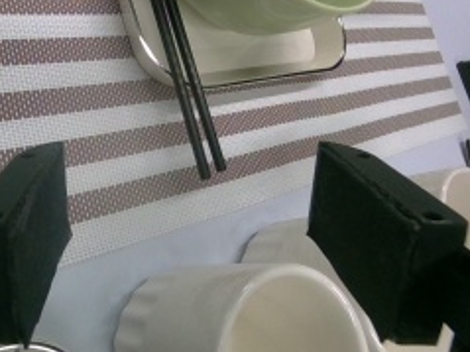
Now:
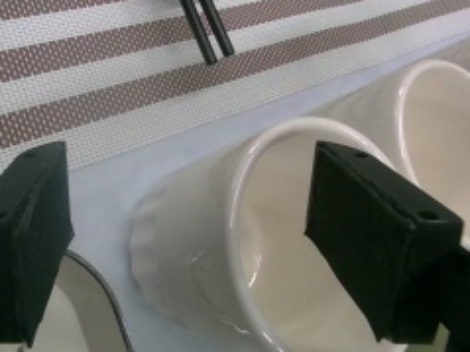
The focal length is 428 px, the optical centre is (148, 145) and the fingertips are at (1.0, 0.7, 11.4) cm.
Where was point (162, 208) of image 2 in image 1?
[151, 317]
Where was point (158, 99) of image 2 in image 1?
[153, 199]
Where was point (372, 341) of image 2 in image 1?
out of view
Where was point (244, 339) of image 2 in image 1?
out of view
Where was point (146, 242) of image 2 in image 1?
[133, 346]
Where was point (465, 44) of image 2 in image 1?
[424, 179]
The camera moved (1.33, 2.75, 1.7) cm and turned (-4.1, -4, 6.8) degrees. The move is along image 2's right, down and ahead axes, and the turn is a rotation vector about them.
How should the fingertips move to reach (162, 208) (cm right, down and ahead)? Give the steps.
Match in image 1: (151, 317)
Lens distortion: small
Corrected for the turn = (151, 317) rotated by (4.1, 4, -6.8) degrees = (199, 280)
Parallax in y = 280 − 208 = 72 px
Pixels from centre = 280 − 145 = 135 px
Depth = (focal length × move down − pixels from centre × move ahead) / parallax = (428 × 2.75 − 135 × 1.7) / 72 = (1177 − 229.5) / 72 = 947.5 / 72 = 13.2 cm
Right of the camera = (x − centre x) × depth / focal length = (162 − 148) × 13.2 / 428 = 0.4 cm
Down from the camera = (y − centre y) × depth / focal length = (208 − 145) × 13.2 / 428 = 1.9 cm
From the fingertips = (right, down, depth) − fingertips = (0.4, 1.9, 13.2) − (1.0, 0.7, 11.4) = (-0.6, 1.2, 1.8) cm
Would the fingertips close on that exact spot? maybe
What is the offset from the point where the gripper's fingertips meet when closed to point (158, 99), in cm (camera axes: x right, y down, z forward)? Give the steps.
Match in image 1: (153, 199)
Lens distortion: small
Corrected for the turn = (153, 199) rotated by (4.1, 4, -6.8) degrees = (187, 166)
Parallax in y = 166 − 99 = 67 px
Pixels from centre = 166 − 145 = 21 px
Depth = (focal length × move down − pixels from centre × move ahead) / parallax = (428 × 2.75 − 21 × 1.7) / 67 = (1177 − 35.7) / 67 = 1141.3 / 67 = 17.0 cm
Right of the camera = (x − centre x) × depth / focal length = (158 − 148) × 17.0 / 428 = 0.4 cm
Down from the camera = (y − centre y) × depth / focal length = (99 − 145) × 17.0 / 428 = -1.8 cm
From the fingertips = (right, down, depth) − fingertips = (0.4, -1.8, 17.0) − (1.0, 0.7, 11.4) = (-0.6, -2.5, 5.6) cm
Would the fingertips close on that exact spot? no
